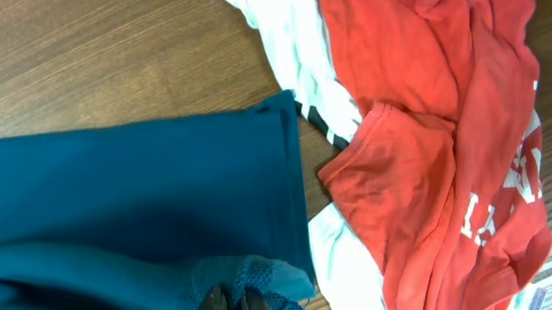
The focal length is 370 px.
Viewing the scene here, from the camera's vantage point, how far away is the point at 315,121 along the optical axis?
354 millimetres

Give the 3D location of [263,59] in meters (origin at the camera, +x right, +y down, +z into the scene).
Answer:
(-0.013, -0.094, 0.364)

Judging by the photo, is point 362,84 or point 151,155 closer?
point 362,84

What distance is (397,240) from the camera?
0.346 metres

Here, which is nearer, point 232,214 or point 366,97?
point 366,97

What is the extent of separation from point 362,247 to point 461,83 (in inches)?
6.69

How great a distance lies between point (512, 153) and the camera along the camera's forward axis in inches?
13.15

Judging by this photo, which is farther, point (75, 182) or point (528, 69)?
point (75, 182)

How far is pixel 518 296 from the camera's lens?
1.181 feet

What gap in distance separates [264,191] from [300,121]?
77 millimetres

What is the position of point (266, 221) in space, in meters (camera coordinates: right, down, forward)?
(-0.010, 0.065, 0.361)

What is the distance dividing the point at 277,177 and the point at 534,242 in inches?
9.05

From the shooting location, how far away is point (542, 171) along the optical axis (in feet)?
1.235

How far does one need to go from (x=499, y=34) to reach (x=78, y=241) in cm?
43.6

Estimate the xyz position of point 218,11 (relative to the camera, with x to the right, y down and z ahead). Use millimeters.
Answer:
(-57, -141, 363)

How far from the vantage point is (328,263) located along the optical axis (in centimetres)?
36.2

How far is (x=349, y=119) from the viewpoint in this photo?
33.6 cm

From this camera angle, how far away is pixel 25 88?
1.154ft

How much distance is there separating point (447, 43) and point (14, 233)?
44.8cm

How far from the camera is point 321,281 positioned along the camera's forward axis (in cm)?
36.3

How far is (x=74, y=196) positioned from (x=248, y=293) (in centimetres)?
33.4
